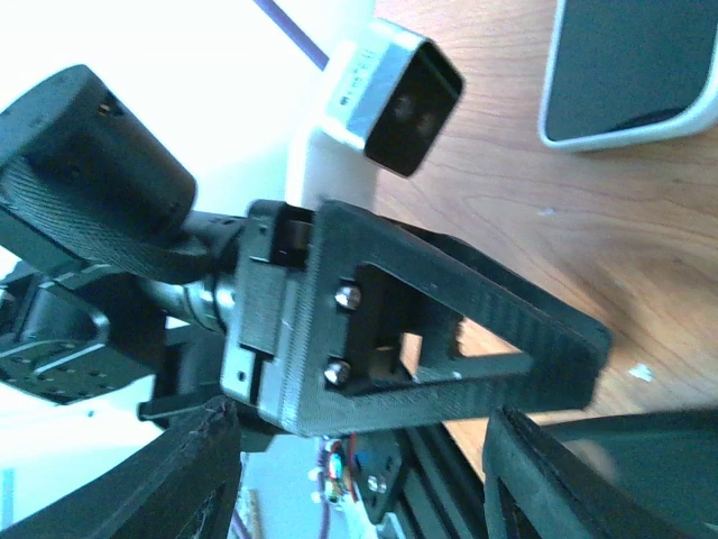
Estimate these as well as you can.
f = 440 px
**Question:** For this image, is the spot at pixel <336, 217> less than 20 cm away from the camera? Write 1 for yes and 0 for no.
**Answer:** 1

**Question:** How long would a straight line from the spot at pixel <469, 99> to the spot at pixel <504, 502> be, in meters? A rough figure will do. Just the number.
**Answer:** 0.25

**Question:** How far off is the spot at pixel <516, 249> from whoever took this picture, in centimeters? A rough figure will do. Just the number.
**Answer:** 22

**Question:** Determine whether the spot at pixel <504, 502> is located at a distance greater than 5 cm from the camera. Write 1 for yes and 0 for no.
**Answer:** 1

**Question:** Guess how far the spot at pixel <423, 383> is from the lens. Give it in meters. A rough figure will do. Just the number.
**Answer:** 0.11

